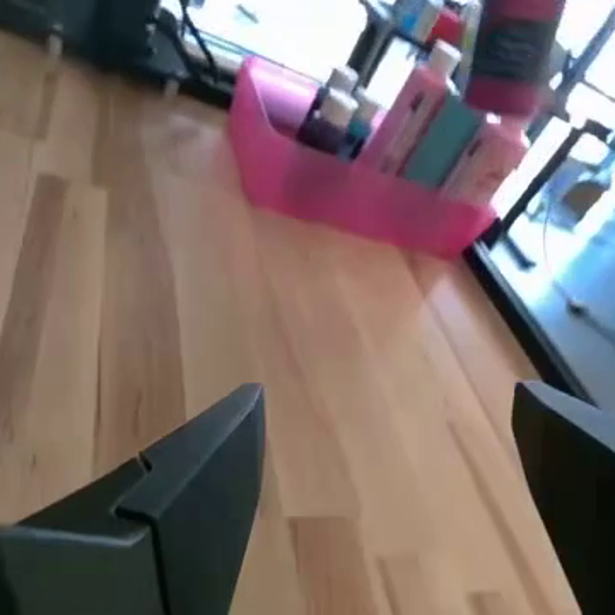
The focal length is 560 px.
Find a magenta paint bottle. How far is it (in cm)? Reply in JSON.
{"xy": [516, 33], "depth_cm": 20.9}
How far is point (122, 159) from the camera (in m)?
0.427
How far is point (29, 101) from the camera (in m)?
0.425
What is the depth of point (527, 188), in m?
3.195
